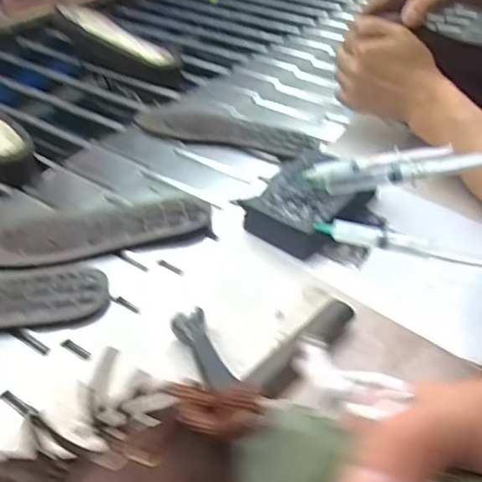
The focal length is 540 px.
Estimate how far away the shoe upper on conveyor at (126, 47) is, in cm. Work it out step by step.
Opposite edges: (54, 15), (181, 82)
Real size ≈ 24.9 cm
Apparent size = √((181 − 54)² + (82 − 15)²) = 144 px
Depth = focal length × real size / apparent size = 540 × 24.9 / 144 = 93.4 cm
